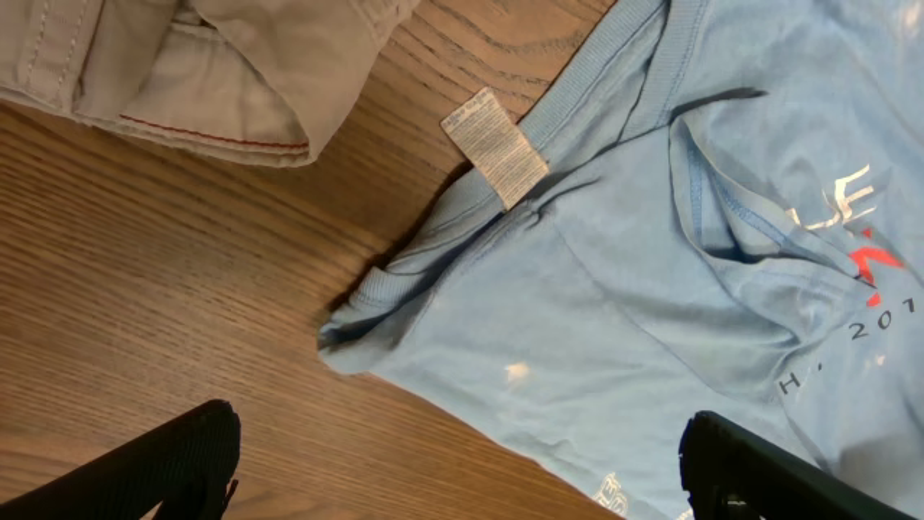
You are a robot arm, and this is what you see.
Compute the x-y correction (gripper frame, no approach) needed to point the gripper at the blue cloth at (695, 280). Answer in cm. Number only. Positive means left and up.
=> -12.6, -4.8
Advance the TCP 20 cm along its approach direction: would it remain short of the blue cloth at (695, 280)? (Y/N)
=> N
